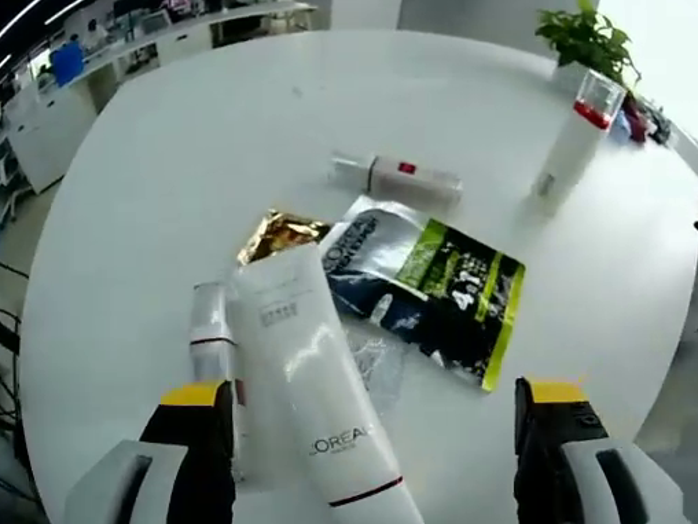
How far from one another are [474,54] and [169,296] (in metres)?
1.02

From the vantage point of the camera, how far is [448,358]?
0.17m

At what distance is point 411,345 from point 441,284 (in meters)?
0.05

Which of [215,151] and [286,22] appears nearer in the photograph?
[215,151]

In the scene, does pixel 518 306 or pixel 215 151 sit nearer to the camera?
pixel 518 306

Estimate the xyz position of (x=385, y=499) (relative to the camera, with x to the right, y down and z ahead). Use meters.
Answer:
(0.016, 0.116, 0.106)

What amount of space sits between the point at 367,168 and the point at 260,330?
0.535ft

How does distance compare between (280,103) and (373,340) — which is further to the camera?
(280,103)

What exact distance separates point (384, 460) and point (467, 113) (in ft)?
1.51

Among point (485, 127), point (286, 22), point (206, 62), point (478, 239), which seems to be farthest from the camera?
point (286, 22)

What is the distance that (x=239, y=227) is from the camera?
235 millimetres

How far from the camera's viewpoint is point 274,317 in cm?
16.2

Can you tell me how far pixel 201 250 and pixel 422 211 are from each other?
0.640 ft

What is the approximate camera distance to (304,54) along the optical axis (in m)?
0.55

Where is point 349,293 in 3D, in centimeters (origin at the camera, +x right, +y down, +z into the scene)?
(0.0, 2.2, 20.0)

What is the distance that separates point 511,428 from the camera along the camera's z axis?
0.480 ft

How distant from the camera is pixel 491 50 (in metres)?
0.82

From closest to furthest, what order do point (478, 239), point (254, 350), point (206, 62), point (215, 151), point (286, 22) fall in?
point (254, 350), point (478, 239), point (215, 151), point (206, 62), point (286, 22)

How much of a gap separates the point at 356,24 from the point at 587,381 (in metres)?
2.88

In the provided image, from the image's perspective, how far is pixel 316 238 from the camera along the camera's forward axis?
22.9 cm

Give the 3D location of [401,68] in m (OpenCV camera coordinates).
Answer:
(0.105, -0.404, 0.502)

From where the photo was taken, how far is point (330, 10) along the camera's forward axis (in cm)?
179.1

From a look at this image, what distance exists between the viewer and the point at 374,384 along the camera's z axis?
0.17 meters
